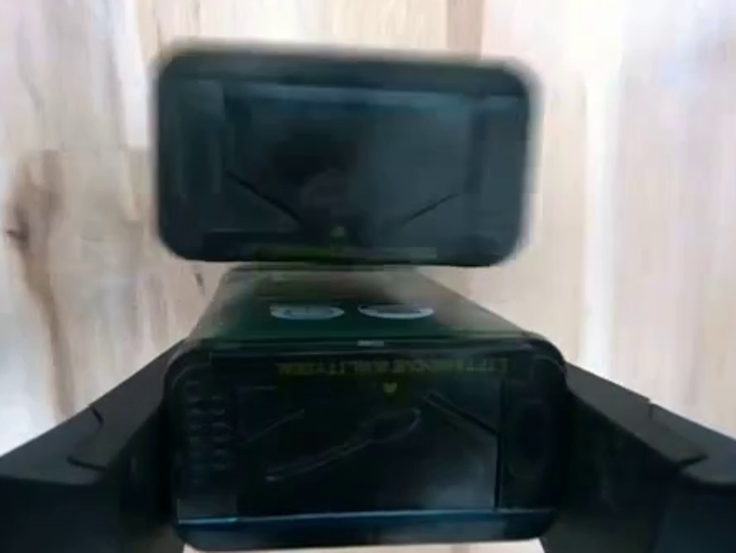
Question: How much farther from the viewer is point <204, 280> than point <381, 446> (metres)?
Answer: 0.080 meters.

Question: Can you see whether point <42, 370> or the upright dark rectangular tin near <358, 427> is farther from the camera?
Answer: Point <42, 370>.

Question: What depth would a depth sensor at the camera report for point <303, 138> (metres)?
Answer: 0.079 meters.

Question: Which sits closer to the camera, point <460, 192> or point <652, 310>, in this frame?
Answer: Point <460, 192>.

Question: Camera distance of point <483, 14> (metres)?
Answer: 0.163 meters.

